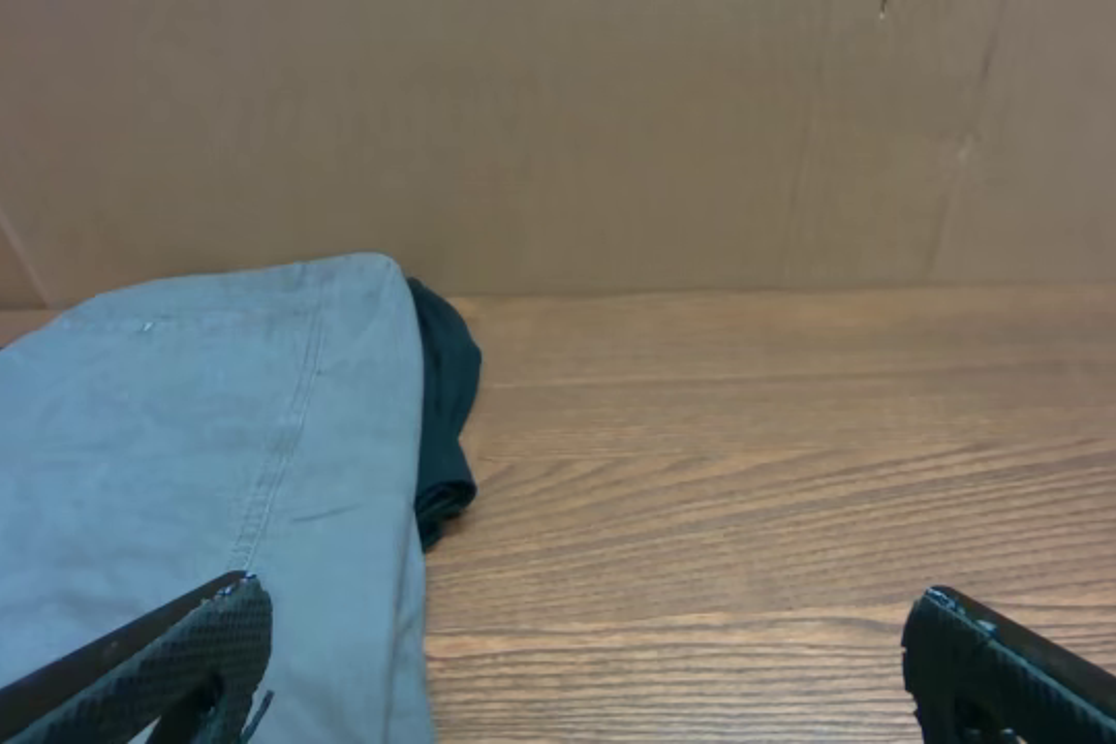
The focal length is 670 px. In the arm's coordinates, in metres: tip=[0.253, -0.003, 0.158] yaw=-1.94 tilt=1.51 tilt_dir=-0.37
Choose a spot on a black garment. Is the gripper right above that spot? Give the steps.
Black garment: pixel (451, 354)
Where the gripper would land: below the image
Error right in the image ≈ -0.097 m
Error up in the image ≈ 0.344 m
Image right, in the arm's axes = (cos(yaw), sin(yaw)) = (cos(-1.94), sin(-1.94)) = (-0.361, -0.933)
Image up, in the arm's axes = (-sin(yaw), cos(yaw)) = (0.933, -0.361)
Move = error right * image right + error up * image up = -0.097 * (-0.361, -0.933) + 0.344 * (0.933, -0.361) = (0.356, -0.034) m
Target = tip + move = (0.253, -0.003) + (0.356, -0.034) = (0.609, -0.037) m
Distance to move = sqrt(0.356^2 + (-0.034)^2) = 0.358 m
Lined up (within 0.02 m)? 0.358 >= 0.02, so no
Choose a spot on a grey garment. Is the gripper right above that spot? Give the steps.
Grey garment: pixel (174, 443)
Where the gripper would land: below the image
Error right in the image ≈ -0.224 m
Error up in the image ≈ 0.227 m
Image right, in the arm's axes = (cos(yaw), sin(yaw)) = (cos(-1.94), sin(-1.94)) = (-0.361, -0.933)
Image up, in the arm's axes = (-sin(yaw), cos(yaw)) = (0.933, -0.361)
Move = error right * image right + error up * image up = -0.224 * (-0.361, -0.933) + 0.227 * (0.933, -0.361) = (0.293, 0.127) m
Target = tip + move = (0.253, -0.003) + (0.293, 0.127) = (0.546, 0.124) m
Distance to move = sqrt(0.293^2 + 0.127^2) = 0.319 m
Lined up (within 0.02 m)? 0.319 >= 0.02, so no
